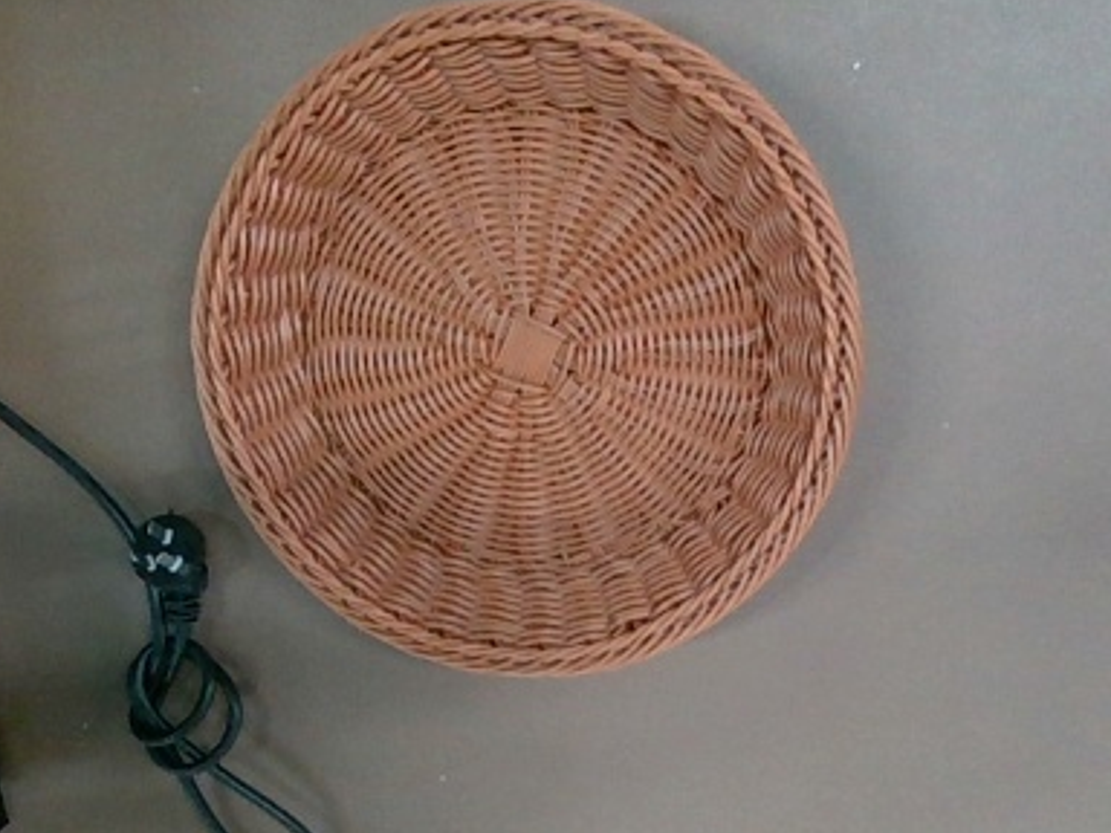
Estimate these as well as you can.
The real-world width of the basket at (528, 322) is close to 29.0 centimeters.
The picture puts the basket at (528, 322) at a depth of 52.3 centimeters.
